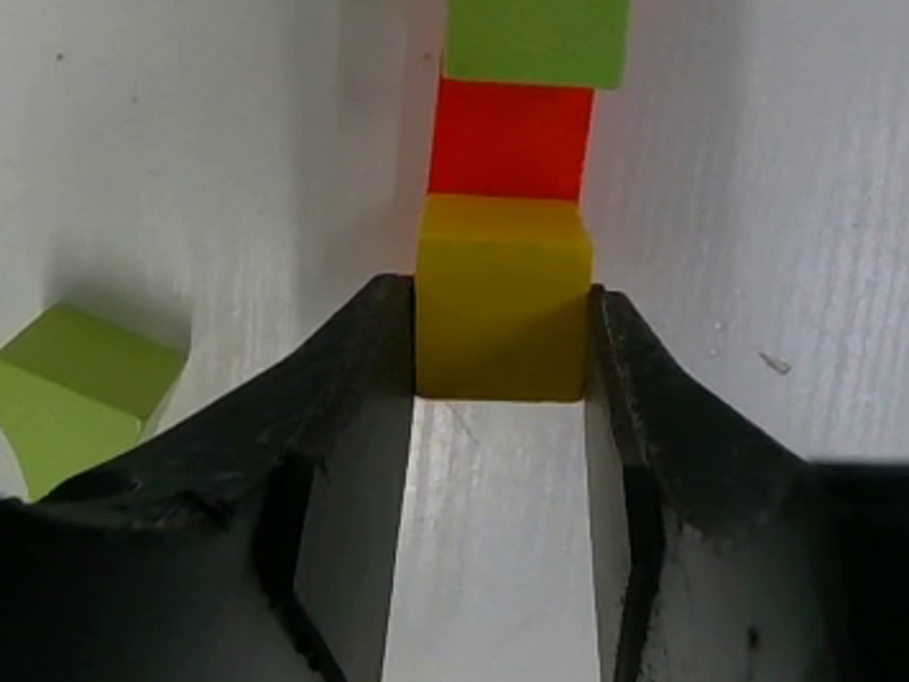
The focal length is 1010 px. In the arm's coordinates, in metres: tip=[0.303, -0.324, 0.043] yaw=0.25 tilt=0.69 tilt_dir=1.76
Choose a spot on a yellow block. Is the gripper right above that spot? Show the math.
Yellow block: at (501, 279)
Going straight down, the gripper lands at: (498, 310)
Error right in the image ≈ 0.001 m
Error up in the image ≈ 0.007 m
Image right, in the arm's axes = (cos(yaw), sin(yaw)) = (cos(0.25), sin(0.25)) = (0.969, 0.247)
Image up, in the arm's axes = (-sin(yaw), cos(yaw)) = (-0.247, 0.969)
Move = error right × image right + error up × image up = 0.001 × (0.969, 0.247) + 0.007 × (-0.247, 0.969) = (-0.001, 0.007) m
Target = tip + move = (0.303, -0.324) + (-0.001, 0.007) = (0.302, -0.317) m
Distance to move = √((-0.001)² + 0.007²) = 0.007 m
Lined up (within 0.02 m)? 0.007 < 0.02, so yes
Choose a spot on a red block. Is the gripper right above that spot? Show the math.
Red block: at (514, 139)
Going straight down, the gripper lands at: (498, 310)
Error right in the image ≈ 0.003 m
Error up in the image ≈ 0.024 m
Image right, in the arm's axes = (cos(yaw), sin(yaw)) = (cos(0.25), sin(0.25)) = (0.969, 0.247)
Image up, in the arm's axes = (-sin(yaw), cos(yaw)) = (-0.247, 0.969)
Move = error right × image right + error up × image up = 0.003 × (0.969, 0.247) + 0.024 × (-0.247, 0.969) = (-0.003, 0.024) m
Target = tip + move = (0.303, -0.324) + (-0.003, 0.024) = (0.300, -0.300) m
Distance to move = √((-0.003)² + 0.024²) = 0.024 m
Lined up (within 0.02 m)? 0.024 ≥ 0.02, so no
